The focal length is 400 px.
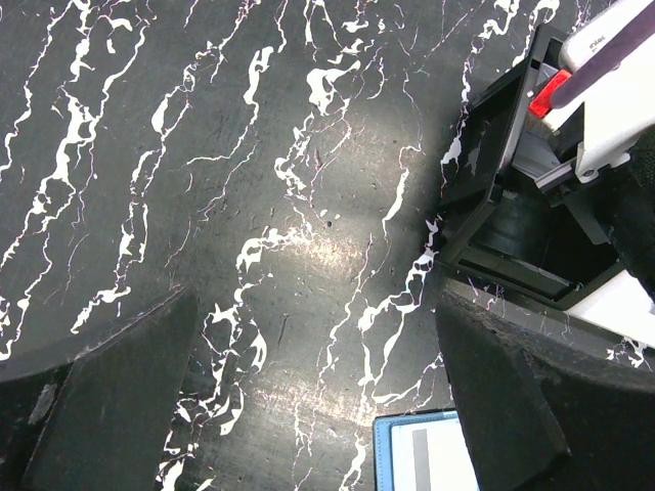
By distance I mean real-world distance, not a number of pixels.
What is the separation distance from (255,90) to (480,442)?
29.5 cm

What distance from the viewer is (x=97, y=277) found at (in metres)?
0.290

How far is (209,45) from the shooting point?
1.041 ft

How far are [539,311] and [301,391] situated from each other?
21.8 centimetres

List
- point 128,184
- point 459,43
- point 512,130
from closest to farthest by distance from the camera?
point 512,130 → point 128,184 → point 459,43

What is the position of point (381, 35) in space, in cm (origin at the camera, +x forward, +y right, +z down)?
(34.4, 5.3, -18.4)

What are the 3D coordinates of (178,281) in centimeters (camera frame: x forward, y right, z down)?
(29.9, -10.6, 2.5)

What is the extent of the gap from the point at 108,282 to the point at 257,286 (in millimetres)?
108

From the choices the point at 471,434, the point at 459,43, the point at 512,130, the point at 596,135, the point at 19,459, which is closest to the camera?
the point at 19,459

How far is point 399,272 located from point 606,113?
19.1cm

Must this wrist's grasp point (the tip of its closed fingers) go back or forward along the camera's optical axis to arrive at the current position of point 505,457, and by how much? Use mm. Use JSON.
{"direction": "back", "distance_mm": 56}

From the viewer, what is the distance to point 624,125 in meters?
0.165

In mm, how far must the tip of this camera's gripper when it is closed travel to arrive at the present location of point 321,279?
169

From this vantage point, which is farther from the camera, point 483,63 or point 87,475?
point 483,63

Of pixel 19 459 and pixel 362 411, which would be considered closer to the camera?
pixel 19 459

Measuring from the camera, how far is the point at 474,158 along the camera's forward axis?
1.024 ft

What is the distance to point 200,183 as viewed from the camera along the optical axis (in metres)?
0.308

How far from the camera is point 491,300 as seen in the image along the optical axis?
0.343 metres

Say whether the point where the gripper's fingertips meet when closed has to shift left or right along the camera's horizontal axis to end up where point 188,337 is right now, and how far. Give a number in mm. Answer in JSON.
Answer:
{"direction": "left", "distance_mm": 45}

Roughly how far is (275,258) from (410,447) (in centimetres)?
18.2

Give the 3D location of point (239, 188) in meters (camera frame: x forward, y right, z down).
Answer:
(0.313, -0.063, -0.046)

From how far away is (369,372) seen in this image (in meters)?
0.319

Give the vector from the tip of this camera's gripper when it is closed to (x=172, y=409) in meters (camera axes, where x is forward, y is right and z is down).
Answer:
(-0.024, -0.045, 0.032)

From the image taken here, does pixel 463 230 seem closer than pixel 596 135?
No

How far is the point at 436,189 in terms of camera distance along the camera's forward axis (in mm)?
342

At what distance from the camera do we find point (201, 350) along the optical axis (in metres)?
0.298

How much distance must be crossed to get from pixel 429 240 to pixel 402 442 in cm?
16.2
